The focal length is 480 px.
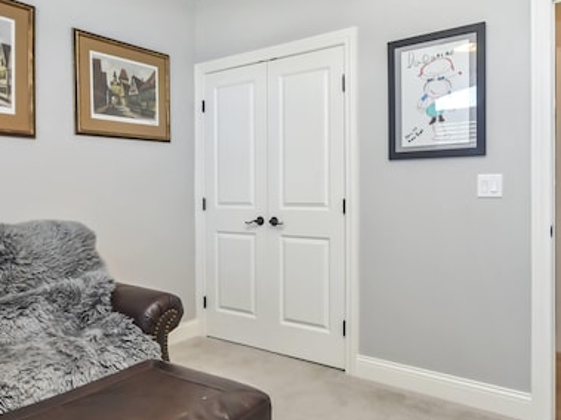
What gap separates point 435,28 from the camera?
260 cm

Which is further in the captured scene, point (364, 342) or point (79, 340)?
point (364, 342)

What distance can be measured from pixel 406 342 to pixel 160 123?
2.20m

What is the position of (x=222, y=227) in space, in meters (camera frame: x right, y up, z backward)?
(-0.42, -0.13, -3.61)

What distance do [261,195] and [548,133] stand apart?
180 cm

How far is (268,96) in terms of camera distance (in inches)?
131

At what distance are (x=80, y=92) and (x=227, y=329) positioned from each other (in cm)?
186

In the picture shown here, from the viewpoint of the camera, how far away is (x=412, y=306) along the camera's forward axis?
2660 millimetres

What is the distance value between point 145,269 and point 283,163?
47.1 inches

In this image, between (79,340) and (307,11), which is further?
(307,11)

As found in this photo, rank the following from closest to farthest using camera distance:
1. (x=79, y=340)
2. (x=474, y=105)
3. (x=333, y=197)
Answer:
(x=79, y=340) < (x=474, y=105) < (x=333, y=197)

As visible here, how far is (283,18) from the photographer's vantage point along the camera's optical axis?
3.26 meters

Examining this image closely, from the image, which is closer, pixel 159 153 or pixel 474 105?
pixel 474 105

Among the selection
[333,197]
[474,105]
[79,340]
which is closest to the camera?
[79,340]

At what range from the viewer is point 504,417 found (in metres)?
2.27

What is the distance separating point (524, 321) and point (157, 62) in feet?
9.20

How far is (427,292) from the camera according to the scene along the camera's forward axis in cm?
261

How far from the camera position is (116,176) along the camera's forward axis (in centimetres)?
319

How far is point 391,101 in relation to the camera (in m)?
2.75

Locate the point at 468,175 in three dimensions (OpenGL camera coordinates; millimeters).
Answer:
(972, 176, -2482)

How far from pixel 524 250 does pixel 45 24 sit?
9.29ft

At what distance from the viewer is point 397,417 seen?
7.50 feet

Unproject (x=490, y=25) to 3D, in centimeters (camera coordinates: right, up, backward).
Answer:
(104, 90, -243)
